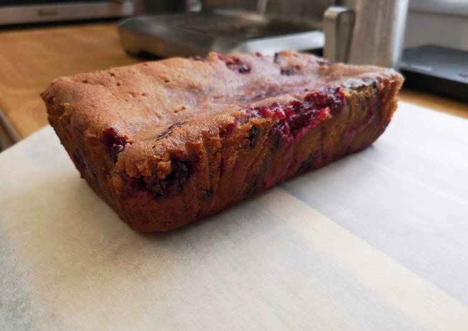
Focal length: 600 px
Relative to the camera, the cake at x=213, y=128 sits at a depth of twelve inches.
